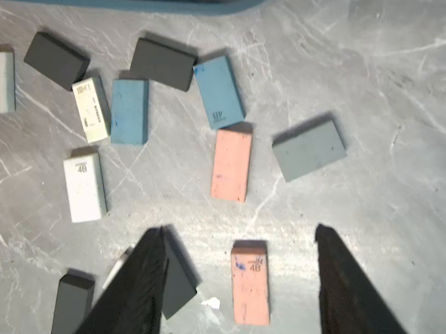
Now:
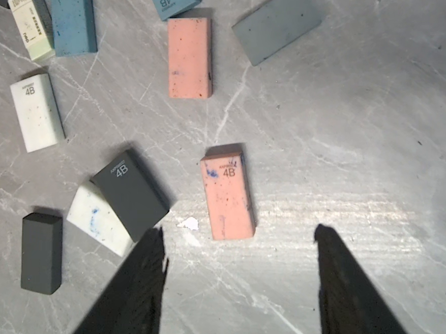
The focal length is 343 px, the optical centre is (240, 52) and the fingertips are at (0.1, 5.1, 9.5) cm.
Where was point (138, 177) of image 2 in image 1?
[173, 260]
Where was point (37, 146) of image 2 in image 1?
[83, 219]
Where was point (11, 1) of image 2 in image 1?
[75, 88]
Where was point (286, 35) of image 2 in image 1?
[317, 162]
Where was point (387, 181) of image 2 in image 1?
[383, 290]
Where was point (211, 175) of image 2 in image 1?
[239, 267]
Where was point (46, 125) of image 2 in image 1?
[94, 202]
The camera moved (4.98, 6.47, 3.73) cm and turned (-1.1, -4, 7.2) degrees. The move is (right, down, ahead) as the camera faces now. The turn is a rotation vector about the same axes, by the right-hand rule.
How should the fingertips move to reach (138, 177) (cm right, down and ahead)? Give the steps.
Same point in image 1: (173, 260)
Lens distortion: small
With the camera's turn undone = (173, 260) rotated by (1.1, 4, -7.2) degrees = (224, 255)
Parallax in x = 224 - 138 = 86 px
Pixels from centre = 224 - 240 = -16 px
Depth = (focal length * move right - pixels from centre * move ahead) / parallax = (343 * 4.98 - (-16) * 3.73) / 86 = (1708.14 - (-59.68)) / 86 = 1767.82 / 86 = 20.6 cm
Right of the camera: about -6.2 cm
Down from the camera: about 7.0 cm
From the fingertips = (right, down, depth) - fingertips = (-6.2, 7.0, 20.6) - (0.1, 5.1, 9.5) = (-6.3, 1.9, 11.1) cm
Is that point where the fingertips would close? no
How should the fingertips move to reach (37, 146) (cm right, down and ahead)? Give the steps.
Same point in image 1: (83, 219)
Lens distortion: small
With the camera's turn undone = (83, 219) rotated by (1.1, 4, -7.2) degrees = (133, 223)
Parallax in x = 133 - 37 = 96 px
Pixels from centre = 133 - 240 = -107 px
Depth = (focal length * move right - pixels from centre * move ahead) / parallax = (343 * 4.98 - (-107) * 3.73) / 96 = (1708.14 - (-399.11)) / 96 = 2107.25 / 96 = 22.0 cm
Right of the camera: about -13.0 cm
Down from the camera: about 5.7 cm
From the fingertips = (right, down, depth) - fingertips = (-13.0, 5.7, 22.0) - (0.1, 5.1, 9.5) = (-13.1, 0.6, 12.5) cm
Is that point where the fingertips would close? no
